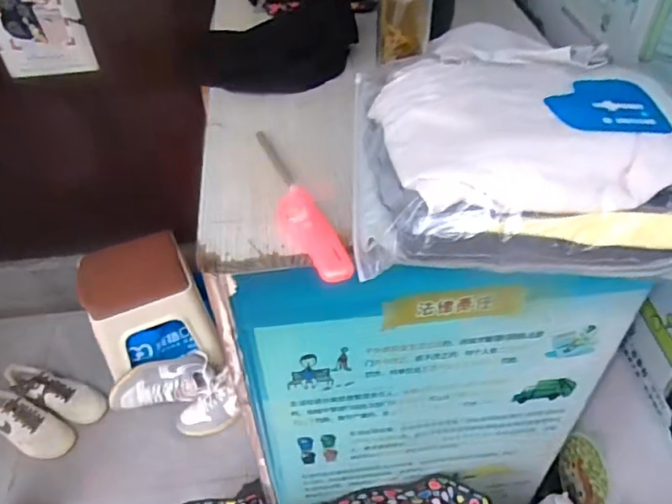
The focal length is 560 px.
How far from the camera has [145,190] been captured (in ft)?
6.29

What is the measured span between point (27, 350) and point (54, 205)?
1.504 ft

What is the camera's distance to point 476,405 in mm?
792

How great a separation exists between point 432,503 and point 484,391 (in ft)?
1.03

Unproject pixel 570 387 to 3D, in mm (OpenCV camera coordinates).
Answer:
(323, 186, 778)

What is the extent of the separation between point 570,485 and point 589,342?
1.587 ft

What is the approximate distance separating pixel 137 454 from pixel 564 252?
4.227ft

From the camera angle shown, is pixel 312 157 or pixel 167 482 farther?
pixel 167 482

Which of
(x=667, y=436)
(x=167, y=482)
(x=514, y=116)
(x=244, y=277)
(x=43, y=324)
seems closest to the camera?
(x=514, y=116)

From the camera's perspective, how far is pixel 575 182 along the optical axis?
18.45 inches

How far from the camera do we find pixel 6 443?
1.44 m

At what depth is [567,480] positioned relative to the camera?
105.6cm

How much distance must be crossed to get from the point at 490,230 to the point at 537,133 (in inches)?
3.96

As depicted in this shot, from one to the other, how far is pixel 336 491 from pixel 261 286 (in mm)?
537

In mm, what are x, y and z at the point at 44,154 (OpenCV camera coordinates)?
(-887, -294, 1705)

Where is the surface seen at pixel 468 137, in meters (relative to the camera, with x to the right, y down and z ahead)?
(0.114, -0.099, 0.490)

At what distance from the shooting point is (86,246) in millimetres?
1848

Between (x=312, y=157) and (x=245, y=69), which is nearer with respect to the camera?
(x=312, y=157)

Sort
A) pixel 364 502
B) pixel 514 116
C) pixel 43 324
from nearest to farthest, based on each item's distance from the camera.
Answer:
pixel 514 116, pixel 364 502, pixel 43 324

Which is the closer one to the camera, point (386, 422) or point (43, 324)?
point (386, 422)

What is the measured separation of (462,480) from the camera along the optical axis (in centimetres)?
95.5

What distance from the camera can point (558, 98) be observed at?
519mm

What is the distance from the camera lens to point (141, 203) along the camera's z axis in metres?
1.91
